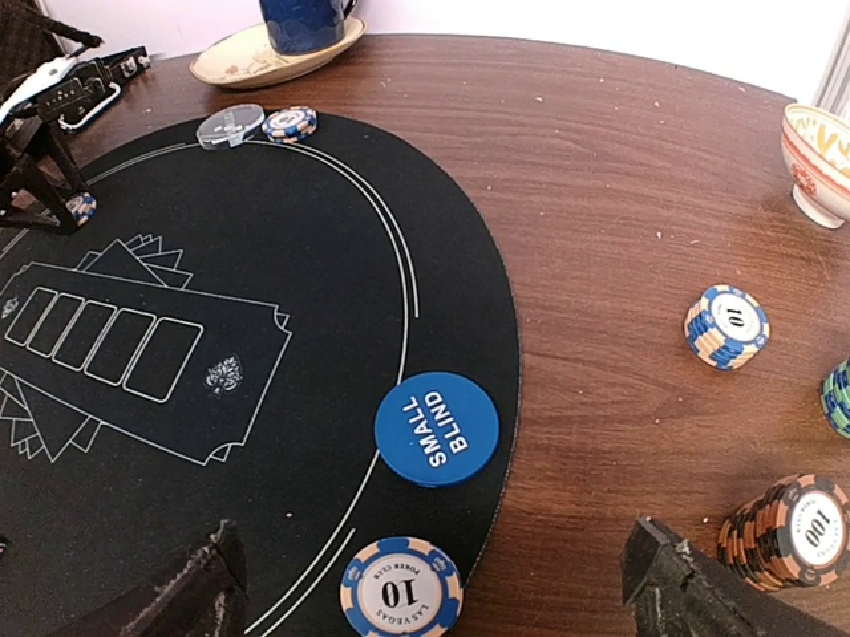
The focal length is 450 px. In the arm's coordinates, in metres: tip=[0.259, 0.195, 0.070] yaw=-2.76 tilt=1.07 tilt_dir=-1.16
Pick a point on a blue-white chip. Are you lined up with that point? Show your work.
Blue-white chip: at (403, 589)
Where the gripper would land, going straight down: (448, 573)
Gap right in the picture: about -0.015 m
Gap up in the picture: about -0.005 m
Picture right, in the arm's axes = (cos(yaw), sin(yaw)) = (cos(-2.76), sin(-2.76)) = (-0.928, -0.372)
Picture up, in the arm's axes = (-sin(yaw), cos(yaw)) = (0.372, -0.928)
Move = gap right * picture right + gap up * picture up = -0.015 * (-0.928, -0.372) + (-0.005) * (0.372, -0.928) = (0.012, 0.010) m
Goal = tip + move = (0.259, 0.195) + (0.012, 0.010) = (0.271, 0.205) m
Distance to move = sqrt(0.012^2 + 0.010^2) = 0.016 m
Lined up (within 0.02 m)? 0.016 < 0.02, so yes
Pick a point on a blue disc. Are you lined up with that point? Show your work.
Blue disc: at (438, 418)
Where the gripper would land, going straight down: (448, 573)
Gap right in the picture: about -0.002 m
Gap up in the picture: about 0.061 m
Picture right, in the arm's axes = (cos(yaw), sin(yaw)) = (cos(-2.76), sin(-2.76)) = (-0.928, -0.372)
Picture up, in the arm's axes = (-sin(yaw), cos(yaw)) = (0.372, -0.928)
Move = gap right * picture right + gap up * picture up = -0.002 * (-0.928, -0.372) + 0.061 * (0.372, -0.928) = (0.025, -0.056) m
Goal = tip + move = (0.259, 0.195) + (0.025, -0.056) = (0.284, 0.139) m
Distance to move = sqrt(0.025^2 + (-0.056)^2) = 0.061 m
Lined up (within 0.02 m)? 0.061 >= 0.02, so no
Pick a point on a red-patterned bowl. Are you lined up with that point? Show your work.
Red-patterned bowl: at (810, 169)
Where the gripper would land, going straight down: (448, 573)
Gap right in the picture: about 0.247 m
Gap up in the picture: about 0.192 m
Picture right, in the arm's axes = (cos(yaw), sin(yaw)) = (cos(-2.76), sin(-2.76)) = (-0.928, -0.372)
Picture up, in the arm's axes = (-sin(yaw), cos(yaw)) = (0.372, -0.928)
Move = gap right * picture right + gap up * picture up = 0.247 * (-0.928, -0.372) + 0.192 * (0.372, -0.928) = (-0.158, -0.270) m
Goal = tip + move = (0.259, 0.195) + (-0.158, -0.270) = (0.101, -0.075) m
Distance to move = sqrt((-0.158)^2 + (-0.270)^2) = 0.313 m
Lined up (within 0.02 m)? 0.313 >= 0.02, so no
